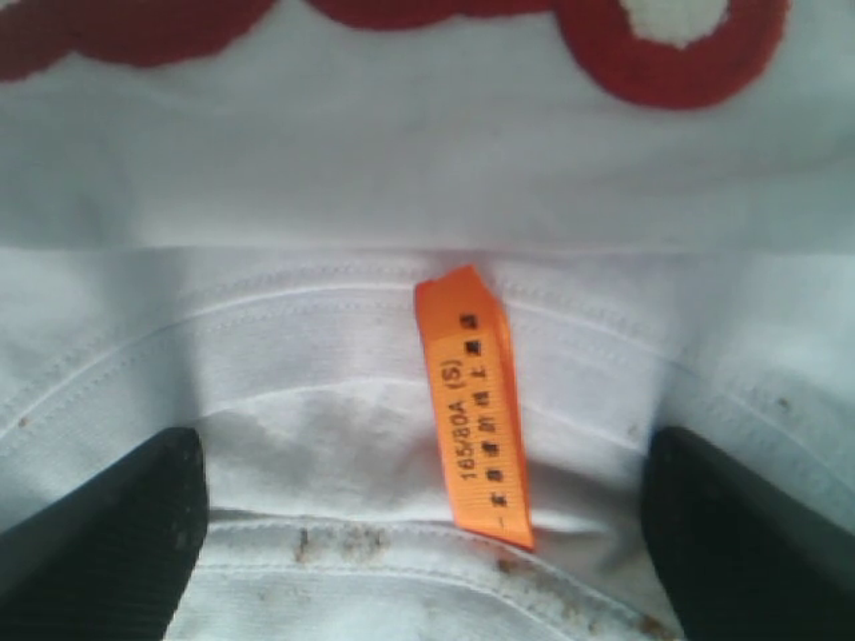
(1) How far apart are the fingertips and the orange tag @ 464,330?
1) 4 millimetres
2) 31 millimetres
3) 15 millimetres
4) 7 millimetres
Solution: 2
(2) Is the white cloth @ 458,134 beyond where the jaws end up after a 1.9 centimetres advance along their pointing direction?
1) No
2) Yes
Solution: 1
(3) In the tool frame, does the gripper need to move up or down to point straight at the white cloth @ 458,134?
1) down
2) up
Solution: 2
